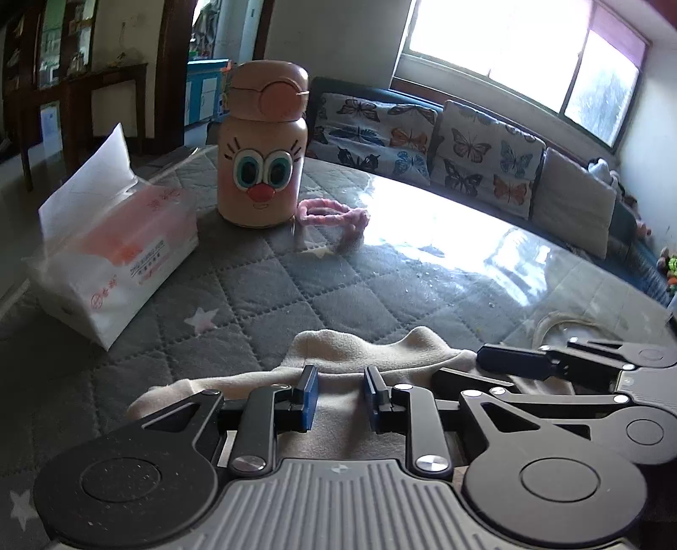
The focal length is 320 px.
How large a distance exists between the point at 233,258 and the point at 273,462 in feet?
0.703

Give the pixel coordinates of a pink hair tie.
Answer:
[334,212]

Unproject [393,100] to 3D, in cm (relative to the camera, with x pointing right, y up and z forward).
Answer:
(28.4, 106.3, 145.3)

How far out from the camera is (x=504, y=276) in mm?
326

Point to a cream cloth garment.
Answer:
[339,360]

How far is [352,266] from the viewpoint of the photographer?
10.85 inches

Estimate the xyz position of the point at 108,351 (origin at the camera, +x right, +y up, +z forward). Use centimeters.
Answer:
(-15.2, -3.5, 16.2)

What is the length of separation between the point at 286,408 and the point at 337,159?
4.647 ft

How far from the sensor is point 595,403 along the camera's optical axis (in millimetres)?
97

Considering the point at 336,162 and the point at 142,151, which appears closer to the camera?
the point at 336,162

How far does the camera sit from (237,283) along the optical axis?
9.13 inches

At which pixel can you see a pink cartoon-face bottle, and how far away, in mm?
[262, 148], 232 mm

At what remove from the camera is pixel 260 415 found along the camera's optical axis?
0.081 m

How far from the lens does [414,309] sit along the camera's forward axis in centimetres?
25.2

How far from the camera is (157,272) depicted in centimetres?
20.0

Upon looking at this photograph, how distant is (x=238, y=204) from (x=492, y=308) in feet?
0.837

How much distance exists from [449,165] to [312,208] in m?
1.431

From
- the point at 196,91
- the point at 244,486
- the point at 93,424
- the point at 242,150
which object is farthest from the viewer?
the point at 196,91

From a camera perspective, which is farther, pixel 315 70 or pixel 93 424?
pixel 315 70

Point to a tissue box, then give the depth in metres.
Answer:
[114,254], 0.153 metres

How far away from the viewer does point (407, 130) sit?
143.3cm
